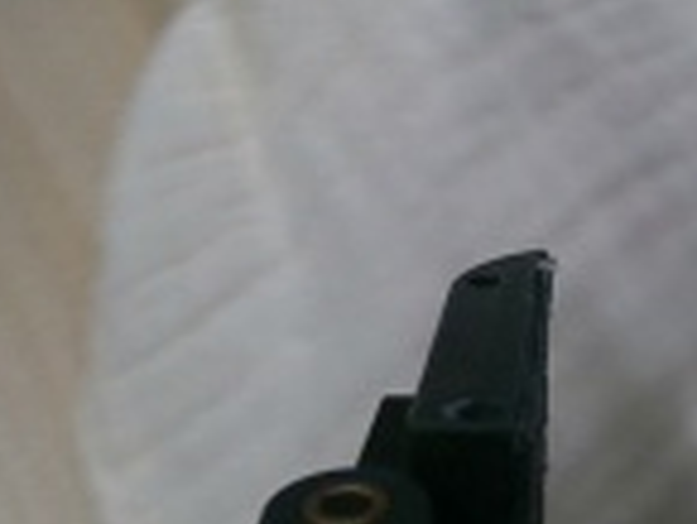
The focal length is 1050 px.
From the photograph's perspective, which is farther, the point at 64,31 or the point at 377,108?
the point at 64,31

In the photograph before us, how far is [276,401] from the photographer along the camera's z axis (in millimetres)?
145

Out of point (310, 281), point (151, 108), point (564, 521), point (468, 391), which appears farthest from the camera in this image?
point (151, 108)

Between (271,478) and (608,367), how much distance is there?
0.05 meters

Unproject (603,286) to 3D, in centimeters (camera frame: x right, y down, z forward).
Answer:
(3.6, 0.3, 14.5)

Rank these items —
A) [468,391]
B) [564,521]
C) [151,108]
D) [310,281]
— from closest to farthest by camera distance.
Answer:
[468,391] < [564,521] < [310,281] < [151,108]

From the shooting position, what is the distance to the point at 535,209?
0.15 meters

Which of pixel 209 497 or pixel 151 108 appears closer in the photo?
pixel 209 497

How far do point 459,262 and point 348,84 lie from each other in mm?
39

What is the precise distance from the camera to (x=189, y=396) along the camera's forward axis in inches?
5.83

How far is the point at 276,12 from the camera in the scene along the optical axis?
184 millimetres

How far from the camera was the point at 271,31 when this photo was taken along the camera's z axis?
18.2 cm

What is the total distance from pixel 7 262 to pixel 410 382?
64 millimetres

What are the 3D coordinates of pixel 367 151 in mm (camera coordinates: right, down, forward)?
(4, -17, 165)

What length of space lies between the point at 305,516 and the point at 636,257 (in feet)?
0.29

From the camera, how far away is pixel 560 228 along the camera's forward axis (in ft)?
0.49

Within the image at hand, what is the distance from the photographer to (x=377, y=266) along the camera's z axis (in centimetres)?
15.3

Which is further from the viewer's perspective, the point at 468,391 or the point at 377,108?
the point at 377,108

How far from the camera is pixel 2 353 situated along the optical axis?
0.516 feet

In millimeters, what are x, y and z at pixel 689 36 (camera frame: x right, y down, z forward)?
(56, -38, 166)

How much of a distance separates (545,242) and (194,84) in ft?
0.21

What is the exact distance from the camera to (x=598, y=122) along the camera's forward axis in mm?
160

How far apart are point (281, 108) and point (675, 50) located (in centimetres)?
6.4
